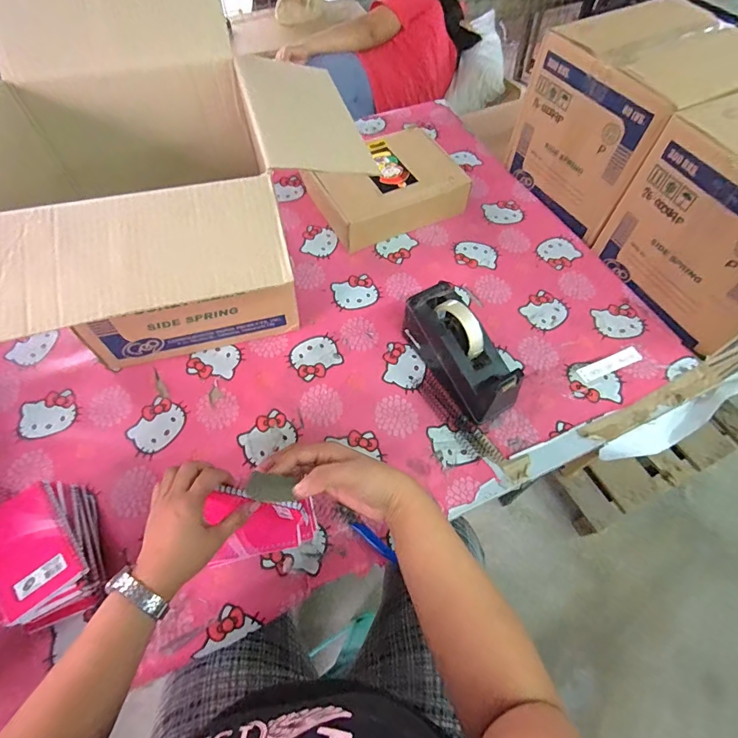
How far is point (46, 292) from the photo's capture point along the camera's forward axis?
398 millimetres

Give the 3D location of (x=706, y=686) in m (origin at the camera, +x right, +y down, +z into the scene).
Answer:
(0.845, 0.794, 1.060)

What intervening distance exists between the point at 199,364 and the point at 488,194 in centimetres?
66.5

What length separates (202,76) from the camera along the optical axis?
0.628 metres

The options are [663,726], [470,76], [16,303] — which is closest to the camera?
[16,303]

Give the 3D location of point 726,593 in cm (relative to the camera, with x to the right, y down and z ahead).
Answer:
(97.4, 61.2, 115.3)

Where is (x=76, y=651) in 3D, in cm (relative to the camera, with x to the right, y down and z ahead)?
(-25.4, 24.5, 36.8)

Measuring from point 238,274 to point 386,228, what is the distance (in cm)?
45.0

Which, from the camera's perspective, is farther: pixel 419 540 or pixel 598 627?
pixel 598 627

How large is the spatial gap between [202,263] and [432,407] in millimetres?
383

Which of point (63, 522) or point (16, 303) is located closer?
point (16, 303)

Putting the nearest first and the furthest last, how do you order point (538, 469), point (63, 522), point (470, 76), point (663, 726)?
point (63, 522), point (538, 469), point (663, 726), point (470, 76)

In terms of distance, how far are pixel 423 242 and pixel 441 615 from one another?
2.121ft

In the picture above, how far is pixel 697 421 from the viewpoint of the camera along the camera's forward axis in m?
0.972

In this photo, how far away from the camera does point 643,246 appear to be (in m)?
0.704

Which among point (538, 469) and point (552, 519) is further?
point (552, 519)

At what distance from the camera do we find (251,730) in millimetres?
294

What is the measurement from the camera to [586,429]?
623 millimetres

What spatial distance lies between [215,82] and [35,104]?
9.45 inches

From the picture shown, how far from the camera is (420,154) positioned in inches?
33.06

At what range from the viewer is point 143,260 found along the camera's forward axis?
0.411m

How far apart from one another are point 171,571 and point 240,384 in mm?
306

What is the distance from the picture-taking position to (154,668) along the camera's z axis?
0.477m
